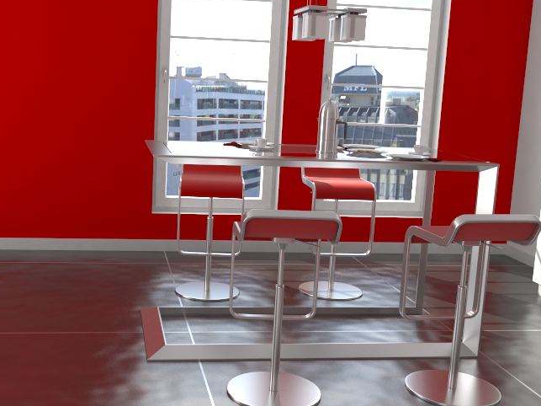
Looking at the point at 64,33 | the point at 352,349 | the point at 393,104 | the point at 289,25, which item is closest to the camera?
the point at 352,349

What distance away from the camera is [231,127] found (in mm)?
5927

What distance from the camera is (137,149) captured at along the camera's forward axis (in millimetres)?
5675

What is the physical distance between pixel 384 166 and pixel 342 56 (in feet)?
8.29

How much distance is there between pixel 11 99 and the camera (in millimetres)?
5414

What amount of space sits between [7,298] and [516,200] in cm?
414

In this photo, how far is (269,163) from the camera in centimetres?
358

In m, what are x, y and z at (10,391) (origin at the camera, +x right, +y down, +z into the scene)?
(-1.11, 0.81, 3.12)

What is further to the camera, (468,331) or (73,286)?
(73,286)

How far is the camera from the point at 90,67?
5.50 metres

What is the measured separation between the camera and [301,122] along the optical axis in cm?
591

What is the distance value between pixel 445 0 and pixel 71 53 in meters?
2.98

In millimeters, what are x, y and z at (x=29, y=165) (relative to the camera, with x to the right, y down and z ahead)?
(-1819, -284, 5521)

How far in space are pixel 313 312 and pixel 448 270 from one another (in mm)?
2596

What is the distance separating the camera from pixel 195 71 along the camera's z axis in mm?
5791

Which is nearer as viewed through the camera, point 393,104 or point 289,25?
point 289,25

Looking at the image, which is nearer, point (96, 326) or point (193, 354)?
point (193, 354)

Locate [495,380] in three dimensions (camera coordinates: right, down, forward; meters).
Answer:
(1.07, 0.84, 3.65)

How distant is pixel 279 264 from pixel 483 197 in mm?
1241

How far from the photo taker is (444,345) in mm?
3961

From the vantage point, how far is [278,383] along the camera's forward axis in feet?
11.1

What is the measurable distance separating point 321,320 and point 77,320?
55.0 inches

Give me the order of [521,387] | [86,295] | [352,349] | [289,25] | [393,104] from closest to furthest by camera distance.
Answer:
[521,387] < [352,349] < [86,295] < [289,25] < [393,104]
